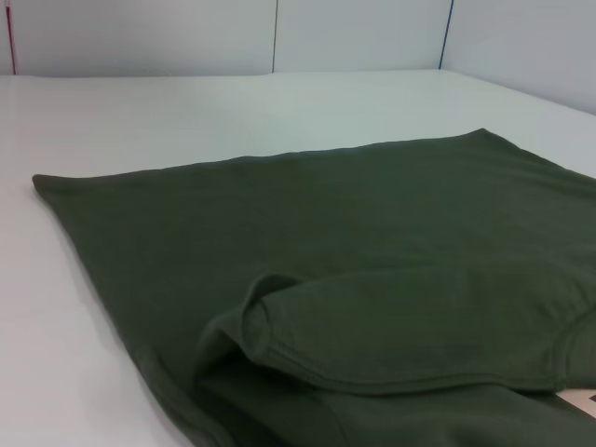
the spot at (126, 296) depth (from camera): 0.33 meters
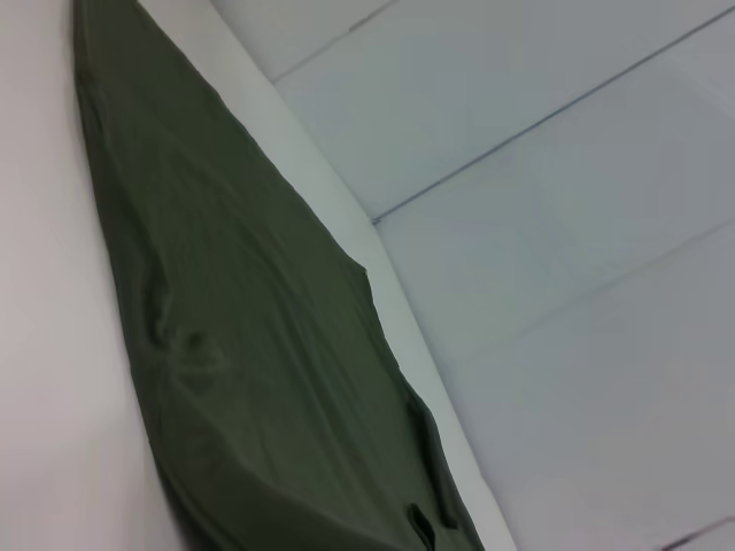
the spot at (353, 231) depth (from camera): 1.09 meters
